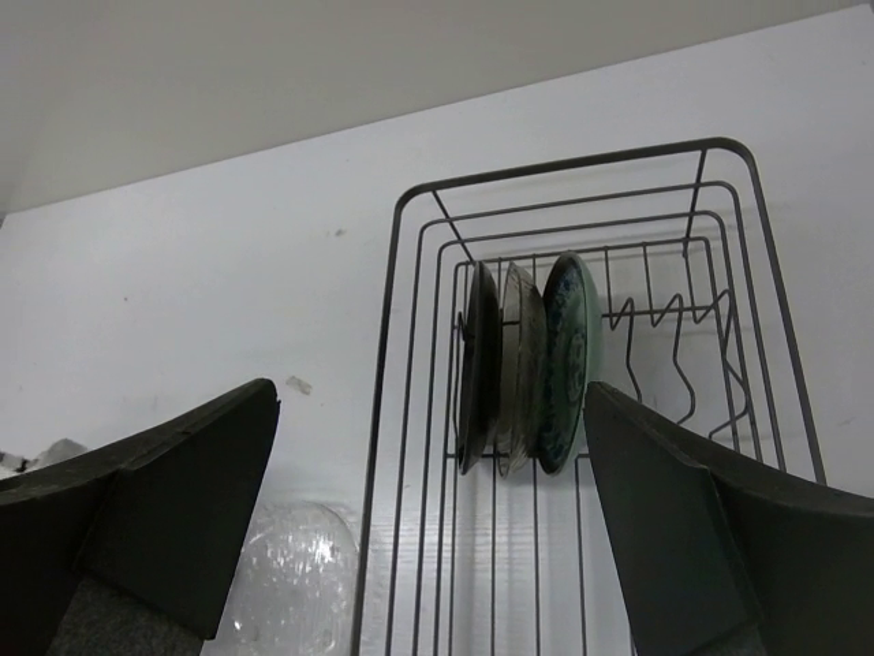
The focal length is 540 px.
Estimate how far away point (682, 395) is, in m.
0.400
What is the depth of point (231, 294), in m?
0.584
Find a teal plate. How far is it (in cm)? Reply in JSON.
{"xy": [571, 304], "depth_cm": 32.7}
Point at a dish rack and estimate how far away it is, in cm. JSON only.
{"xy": [484, 563], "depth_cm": 39.9}
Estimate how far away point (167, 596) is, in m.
0.093
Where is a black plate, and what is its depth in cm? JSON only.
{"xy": [481, 369], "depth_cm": 31.0}
